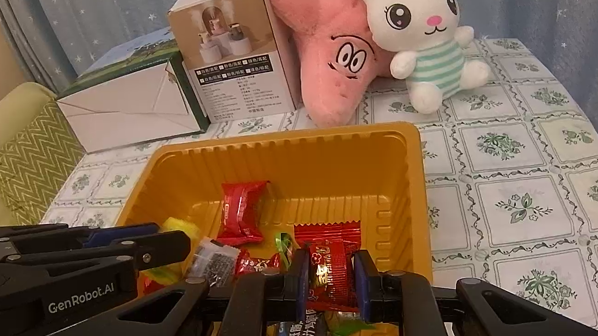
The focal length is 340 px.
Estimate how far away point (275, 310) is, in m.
0.088
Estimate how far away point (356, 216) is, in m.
0.306
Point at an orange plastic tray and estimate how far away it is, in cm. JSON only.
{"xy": [363, 174], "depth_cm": 30.5}
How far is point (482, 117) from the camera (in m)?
0.373
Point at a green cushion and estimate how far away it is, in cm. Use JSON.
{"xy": [37, 168], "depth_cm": 83.2}
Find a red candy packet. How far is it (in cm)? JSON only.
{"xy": [239, 228], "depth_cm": 29.6}
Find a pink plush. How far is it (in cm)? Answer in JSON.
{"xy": [341, 58], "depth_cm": 40.0}
